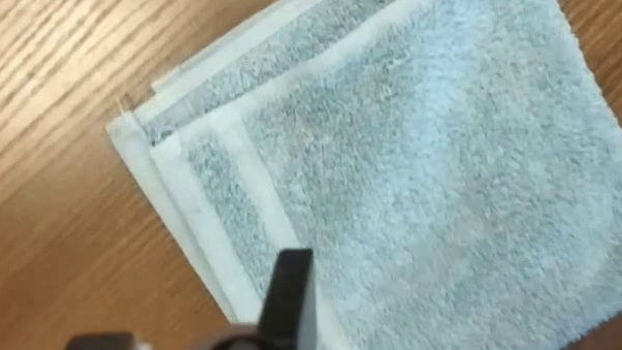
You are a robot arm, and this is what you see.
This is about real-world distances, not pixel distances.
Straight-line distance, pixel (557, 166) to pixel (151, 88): 6.9 inches.
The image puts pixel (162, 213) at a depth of 13.0 inches.
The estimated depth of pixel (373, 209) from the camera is 12.8 inches.
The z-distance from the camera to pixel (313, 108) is 12.6 inches.
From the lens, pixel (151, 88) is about 12.9 inches away.
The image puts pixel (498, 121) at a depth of 12.6 inches.
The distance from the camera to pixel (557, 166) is 12.6 inches.
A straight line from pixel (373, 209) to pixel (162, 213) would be 3.5 inches long.
